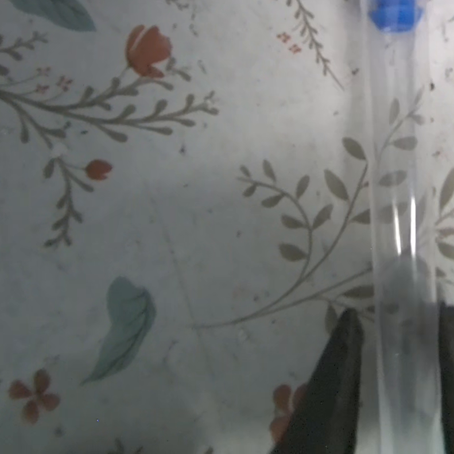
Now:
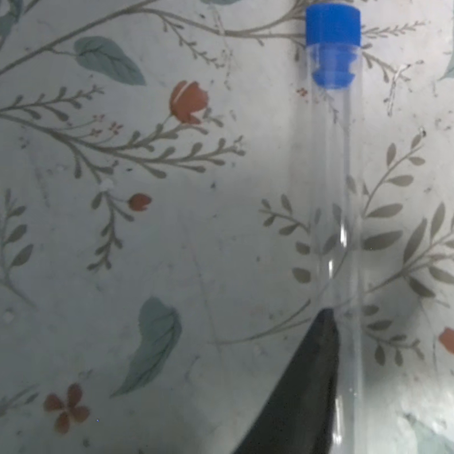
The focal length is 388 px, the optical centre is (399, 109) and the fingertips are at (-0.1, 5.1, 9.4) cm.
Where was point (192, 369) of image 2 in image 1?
[170, 355]
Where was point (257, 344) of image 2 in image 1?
[242, 328]
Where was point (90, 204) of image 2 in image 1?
[42, 172]
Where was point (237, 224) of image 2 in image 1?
[213, 194]
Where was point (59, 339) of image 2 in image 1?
[20, 322]
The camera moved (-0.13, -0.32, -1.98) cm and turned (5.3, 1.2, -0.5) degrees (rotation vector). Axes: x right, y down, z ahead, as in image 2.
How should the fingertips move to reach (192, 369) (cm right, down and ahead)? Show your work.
In image 1: (170, 355)
Lens distortion: small
Corrected for the turn = (170, 355) rotated by (-5.3, -1.2, 0.5) degrees = (140, 410)
Parallax in x = 140 - 192 = -52 px
Pixels from centre = 140 - 399 = -259 px
Depth = (focal length * move right - pixels from centre * move ahead) / parallax = (388 * (-0.13) - (-259) * (-1.98)) / (-52) = (-50.44 - 512.82) / (-52) = -563.26 / (-52) = 10.8 cm
Right of the camera ≈ -5.8 cm
Down from the camera ≈ 6.8 cm
From the fingertips = (right, down, depth) - fingertips = (-5.8, 6.8, 10.8) - (-0.1, 5.1, 9.4) = (-5.7, 1.7, 1.4) cm
If I closed now, would that point be between the fingertips? no
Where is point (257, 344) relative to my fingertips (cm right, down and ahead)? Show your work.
In image 1: (242, 328)
Lens distortion: small
Corrected for the turn = (242, 328) rotated by (-5.3, -1.2, 0.5) degrees = (220, 379)
Parallax in x = 220 - 257 = -37 px
Pixels from centre = 220 - 399 = -179 px
Depth = (focal length * move right - pixels from centre * move ahead) / parallax = (388 * (-0.13) - (-179) * (-1.98)) / (-37) = (-50.44 - 354.42) / (-37) = -404.86 / (-37) = 10.9 cm
Right of the camera ≈ -4.0 cm
Down from the camera ≈ 6.2 cm
From the fingertips = (right, down, depth) - fingertips = (-4.0, 6.2, 10.9) - (-0.1, 5.1, 9.4) = (-3.9, 1.1, 1.5) cm
If I closed now, would that point be between the fingertips? maybe
